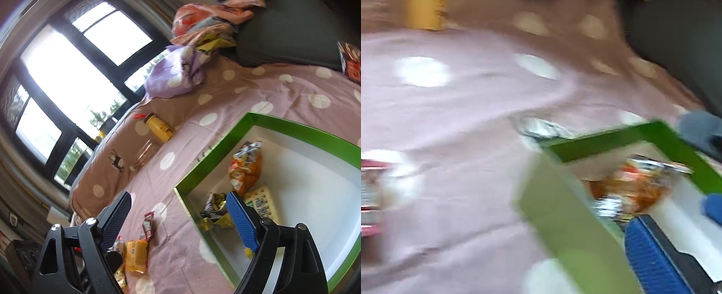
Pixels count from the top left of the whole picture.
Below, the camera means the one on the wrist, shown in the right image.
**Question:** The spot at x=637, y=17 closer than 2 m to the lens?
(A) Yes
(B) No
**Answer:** A

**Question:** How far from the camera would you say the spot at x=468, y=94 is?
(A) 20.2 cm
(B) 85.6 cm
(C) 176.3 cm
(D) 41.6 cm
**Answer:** D

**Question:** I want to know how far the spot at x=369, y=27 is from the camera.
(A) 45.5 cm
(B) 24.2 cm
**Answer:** A

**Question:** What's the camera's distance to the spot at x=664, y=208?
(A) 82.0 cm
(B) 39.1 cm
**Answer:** B

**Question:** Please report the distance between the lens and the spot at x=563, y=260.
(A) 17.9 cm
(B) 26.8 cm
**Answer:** B

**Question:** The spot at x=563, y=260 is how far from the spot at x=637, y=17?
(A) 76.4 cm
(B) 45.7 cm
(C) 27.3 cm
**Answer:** A

